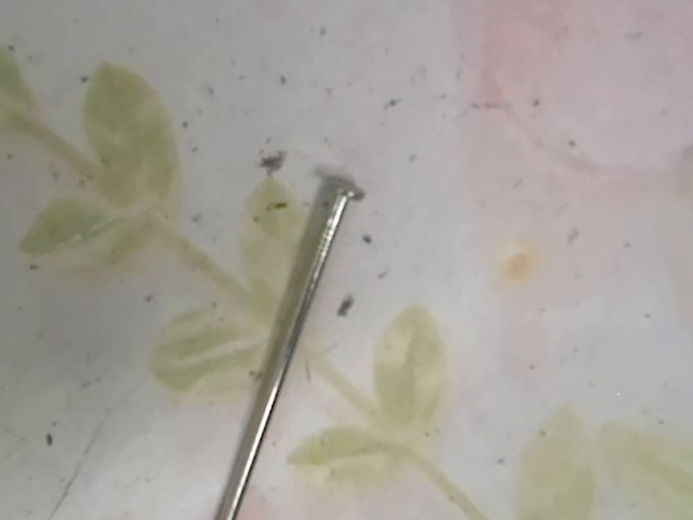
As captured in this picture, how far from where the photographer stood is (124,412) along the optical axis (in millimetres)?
134

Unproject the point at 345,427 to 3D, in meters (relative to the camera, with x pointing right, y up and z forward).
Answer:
(-0.001, -0.030, 0.144)

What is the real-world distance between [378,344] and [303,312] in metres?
0.02

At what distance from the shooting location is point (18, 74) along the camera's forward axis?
0.11 m

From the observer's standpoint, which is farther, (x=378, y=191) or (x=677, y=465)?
(x=677, y=465)

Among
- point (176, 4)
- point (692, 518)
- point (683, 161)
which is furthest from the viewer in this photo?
point (692, 518)

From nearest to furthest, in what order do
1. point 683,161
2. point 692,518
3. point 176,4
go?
point 176,4
point 683,161
point 692,518

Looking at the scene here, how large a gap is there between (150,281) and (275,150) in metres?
0.03

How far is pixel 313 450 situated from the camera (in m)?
0.14

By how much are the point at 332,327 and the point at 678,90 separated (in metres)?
0.07

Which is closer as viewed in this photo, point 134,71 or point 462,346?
point 134,71

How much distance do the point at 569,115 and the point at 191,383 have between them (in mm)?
82

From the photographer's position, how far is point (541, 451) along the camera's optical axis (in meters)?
0.15

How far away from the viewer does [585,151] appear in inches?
5.38

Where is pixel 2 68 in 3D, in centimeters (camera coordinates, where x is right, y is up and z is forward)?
(-5.7, 3.0, 11.2)

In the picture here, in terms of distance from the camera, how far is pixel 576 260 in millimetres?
143

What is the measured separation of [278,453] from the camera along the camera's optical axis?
14.3 centimetres

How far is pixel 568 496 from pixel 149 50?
4.58 inches

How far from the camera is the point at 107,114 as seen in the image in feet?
0.39

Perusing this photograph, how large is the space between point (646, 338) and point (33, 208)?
0.384 feet

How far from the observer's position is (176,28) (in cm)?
11.6

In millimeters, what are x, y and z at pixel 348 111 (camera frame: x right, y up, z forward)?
(0, 24, 126)
